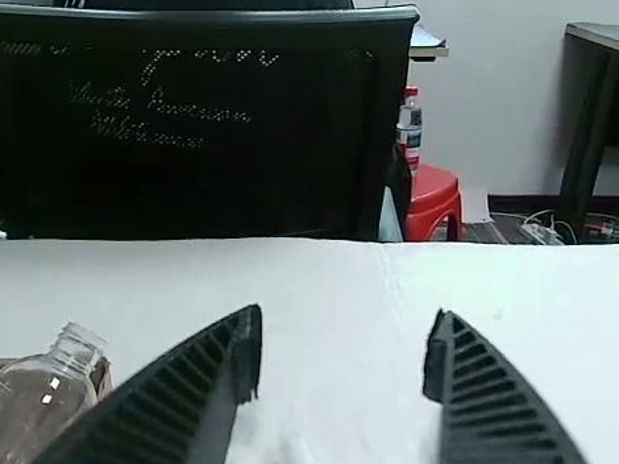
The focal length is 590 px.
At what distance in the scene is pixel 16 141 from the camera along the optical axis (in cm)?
61.7

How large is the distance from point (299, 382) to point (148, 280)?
0.494 feet

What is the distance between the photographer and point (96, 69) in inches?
21.41

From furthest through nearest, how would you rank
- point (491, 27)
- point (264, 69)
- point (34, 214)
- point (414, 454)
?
point (491, 27)
point (34, 214)
point (264, 69)
point (414, 454)

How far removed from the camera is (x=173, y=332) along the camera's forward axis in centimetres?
37.7

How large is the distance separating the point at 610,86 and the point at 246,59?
2145 mm

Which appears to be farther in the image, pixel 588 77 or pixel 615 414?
pixel 588 77

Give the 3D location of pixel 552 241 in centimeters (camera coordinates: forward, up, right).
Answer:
(238.1, -3.9, 96.2)

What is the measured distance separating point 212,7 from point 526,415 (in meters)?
0.75

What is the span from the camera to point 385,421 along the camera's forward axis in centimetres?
31.9

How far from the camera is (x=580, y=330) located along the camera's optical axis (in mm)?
404

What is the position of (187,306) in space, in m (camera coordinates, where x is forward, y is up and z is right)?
(0.404, -0.051, -0.083)

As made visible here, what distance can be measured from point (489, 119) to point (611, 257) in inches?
82.80

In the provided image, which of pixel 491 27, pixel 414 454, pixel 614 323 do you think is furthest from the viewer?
pixel 491 27

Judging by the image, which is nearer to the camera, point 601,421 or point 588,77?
point 601,421

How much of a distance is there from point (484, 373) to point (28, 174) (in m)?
0.65

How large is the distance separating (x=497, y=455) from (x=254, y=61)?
19.10 inches

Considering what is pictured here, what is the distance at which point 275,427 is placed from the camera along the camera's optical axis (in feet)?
1.02

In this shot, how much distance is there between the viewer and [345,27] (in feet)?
1.56

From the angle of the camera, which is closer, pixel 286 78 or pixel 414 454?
pixel 414 454

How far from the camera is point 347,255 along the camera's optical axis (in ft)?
1.56

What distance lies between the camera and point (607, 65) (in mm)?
2261

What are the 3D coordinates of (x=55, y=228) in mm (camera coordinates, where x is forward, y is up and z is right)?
(711, 4, -305)
